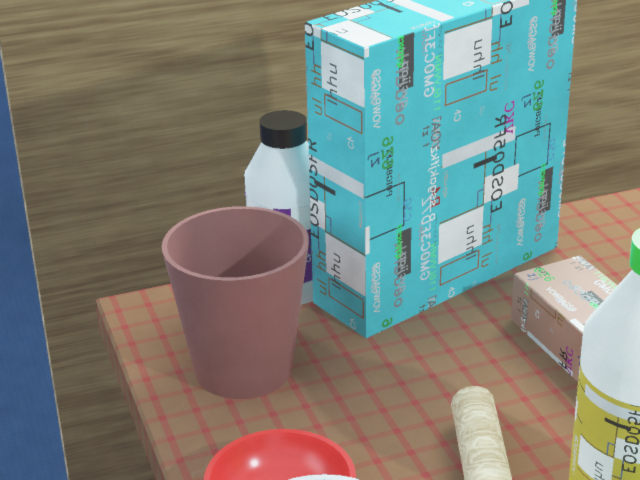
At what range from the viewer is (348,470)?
673 mm

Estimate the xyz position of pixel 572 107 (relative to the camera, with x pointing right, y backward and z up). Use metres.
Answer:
(0.262, -1.329, 0.138)

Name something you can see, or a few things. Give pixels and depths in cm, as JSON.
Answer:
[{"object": "box", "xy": [432, 149], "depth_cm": 78.5}]

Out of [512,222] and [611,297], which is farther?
[512,222]

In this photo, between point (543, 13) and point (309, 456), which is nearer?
point (309, 456)

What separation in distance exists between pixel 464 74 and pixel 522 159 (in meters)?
0.094

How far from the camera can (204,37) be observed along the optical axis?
45.32 inches

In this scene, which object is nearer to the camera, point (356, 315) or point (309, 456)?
point (309, 456)

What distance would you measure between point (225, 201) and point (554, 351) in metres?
0.520

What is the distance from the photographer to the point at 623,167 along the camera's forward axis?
1.390m

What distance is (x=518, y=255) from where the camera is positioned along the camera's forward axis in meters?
0.883

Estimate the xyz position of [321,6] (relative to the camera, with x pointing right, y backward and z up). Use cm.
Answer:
(0.1, -117.6, 21.5)

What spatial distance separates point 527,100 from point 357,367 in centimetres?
20.4

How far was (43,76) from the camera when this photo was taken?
3.663 feet

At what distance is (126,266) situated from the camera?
123.5cm

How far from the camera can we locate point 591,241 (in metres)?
0.915

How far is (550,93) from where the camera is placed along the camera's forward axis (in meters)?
0.836

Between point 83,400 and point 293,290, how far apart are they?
24.14 inches
